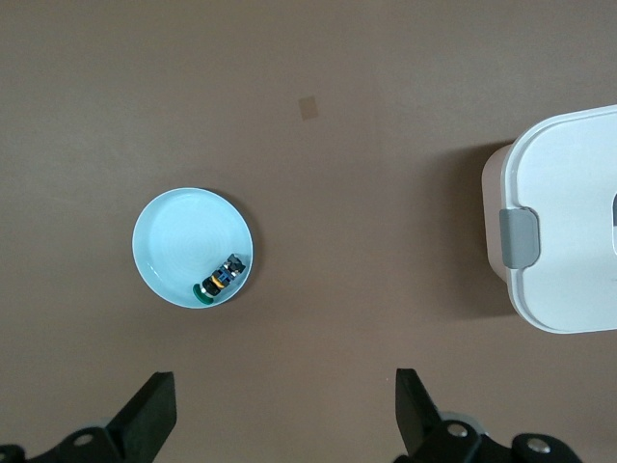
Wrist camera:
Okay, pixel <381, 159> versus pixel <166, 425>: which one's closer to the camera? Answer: pixel <166, 425>
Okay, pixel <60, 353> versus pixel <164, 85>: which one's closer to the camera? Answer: pixel <164, 85>
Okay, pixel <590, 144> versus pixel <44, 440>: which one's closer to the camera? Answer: pixel <590, 144>
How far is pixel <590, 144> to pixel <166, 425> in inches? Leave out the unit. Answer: 17.2
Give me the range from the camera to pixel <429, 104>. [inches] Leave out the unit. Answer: 20.4
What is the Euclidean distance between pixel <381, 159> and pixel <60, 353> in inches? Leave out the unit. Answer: 24.2
